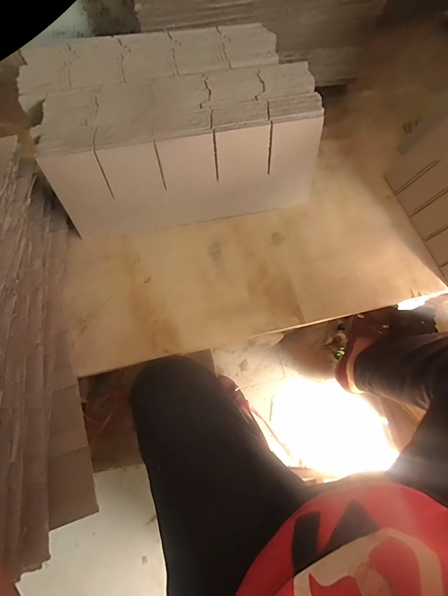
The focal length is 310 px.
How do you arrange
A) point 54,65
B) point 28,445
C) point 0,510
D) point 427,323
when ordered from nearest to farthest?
1. point 0,510
2. point 28,445
3. point 54,65
4. point 427,323

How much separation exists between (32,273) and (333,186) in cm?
59.6

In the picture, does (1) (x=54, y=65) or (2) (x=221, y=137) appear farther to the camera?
(1) (x=54, y=65)

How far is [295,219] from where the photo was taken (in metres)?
0.625

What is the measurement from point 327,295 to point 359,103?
490mm

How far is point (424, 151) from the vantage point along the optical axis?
0.598 metres

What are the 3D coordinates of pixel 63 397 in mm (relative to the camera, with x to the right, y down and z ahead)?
(-249, 155, 480)

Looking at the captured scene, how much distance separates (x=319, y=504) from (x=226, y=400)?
18.8 centimetres

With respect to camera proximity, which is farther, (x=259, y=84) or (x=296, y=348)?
(x=296, y=348)

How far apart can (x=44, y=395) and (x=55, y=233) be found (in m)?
0.296

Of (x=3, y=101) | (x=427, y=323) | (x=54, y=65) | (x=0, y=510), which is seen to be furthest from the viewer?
(x=3, y=101)

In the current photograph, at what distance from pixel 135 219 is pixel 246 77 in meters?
0.317

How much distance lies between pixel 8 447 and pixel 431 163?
812mm

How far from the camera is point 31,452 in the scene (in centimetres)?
41.0

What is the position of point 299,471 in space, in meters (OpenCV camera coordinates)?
(0.182, 0.417, 0.746)

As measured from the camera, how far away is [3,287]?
1.399 ft

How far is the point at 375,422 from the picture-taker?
2.609ft

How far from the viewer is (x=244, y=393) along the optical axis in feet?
2.721

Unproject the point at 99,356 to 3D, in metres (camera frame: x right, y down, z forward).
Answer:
(-0.211, 0.098, 0.525)

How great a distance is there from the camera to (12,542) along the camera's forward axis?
0.359m

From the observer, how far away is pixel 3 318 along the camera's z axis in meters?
0.419

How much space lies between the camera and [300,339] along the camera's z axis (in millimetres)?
853

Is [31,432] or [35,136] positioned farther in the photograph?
[35,136]
